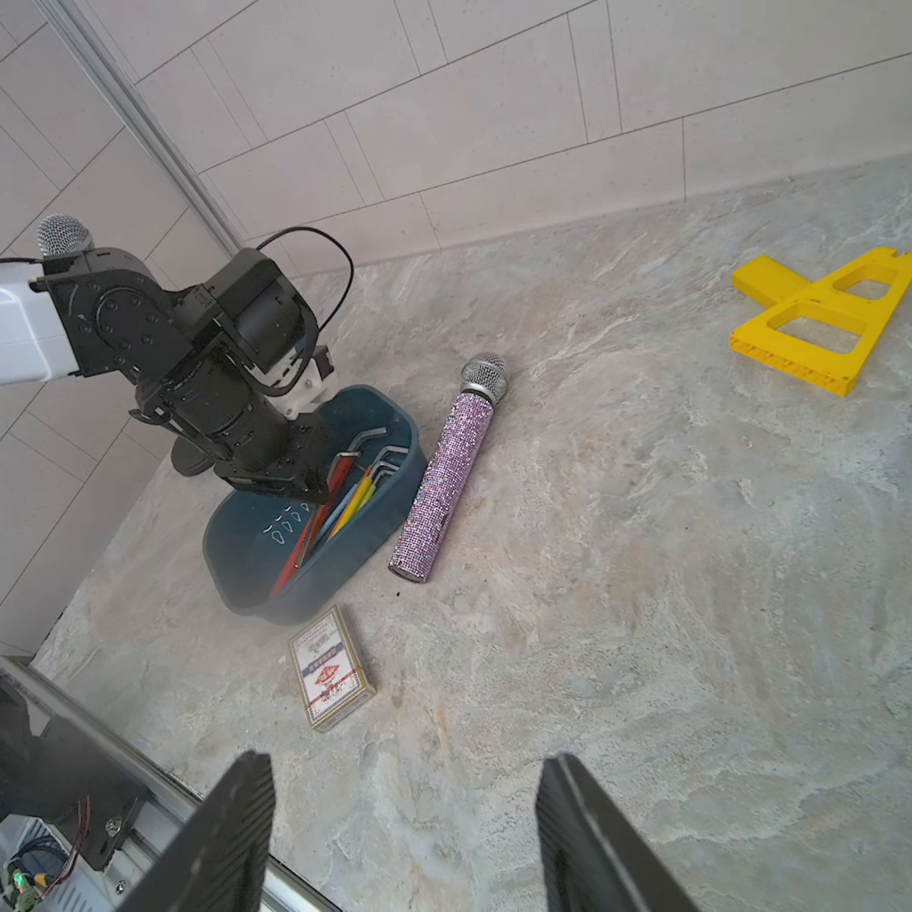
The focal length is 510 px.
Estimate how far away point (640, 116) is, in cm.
54.8
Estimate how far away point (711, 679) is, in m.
0.33
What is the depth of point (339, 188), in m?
0.79
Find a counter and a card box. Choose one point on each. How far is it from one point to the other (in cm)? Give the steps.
Counter: pixel (802, 631), depth ≈ 32.3 cm
Card box: pixel (331, 667), depth ≈ 44.9 cm
Difference across the image ≈ 32.4 cm
Depth difference = 44.9 − 32.3 = 12.6 cm
Straight-line distance = √(difference across the image² + depth difference²) = √(32.4² + 12.6²) = 34.8 cm
